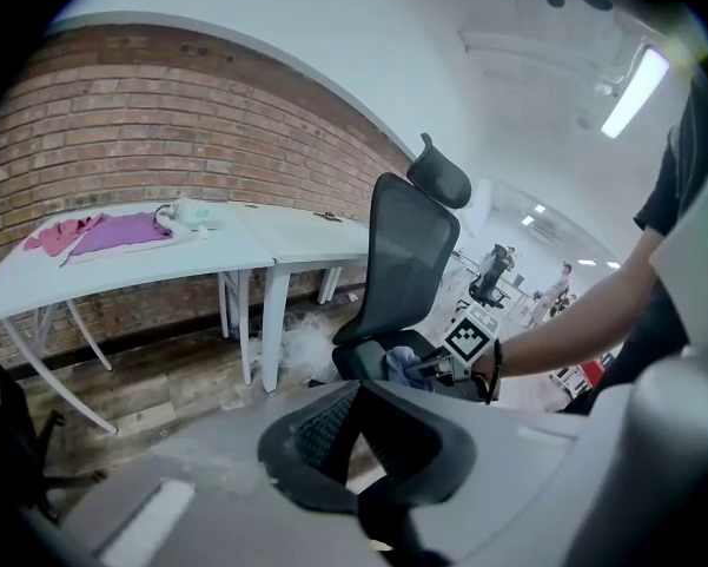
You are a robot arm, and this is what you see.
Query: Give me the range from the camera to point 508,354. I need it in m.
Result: about 0.215 m
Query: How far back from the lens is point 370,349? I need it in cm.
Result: about 39.6 cm
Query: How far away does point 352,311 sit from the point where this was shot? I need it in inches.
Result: about 61.9 in
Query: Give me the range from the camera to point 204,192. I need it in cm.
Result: about 58.1 cm
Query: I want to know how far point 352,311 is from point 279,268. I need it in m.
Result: about 1.187 m
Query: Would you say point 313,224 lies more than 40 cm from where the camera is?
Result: yep
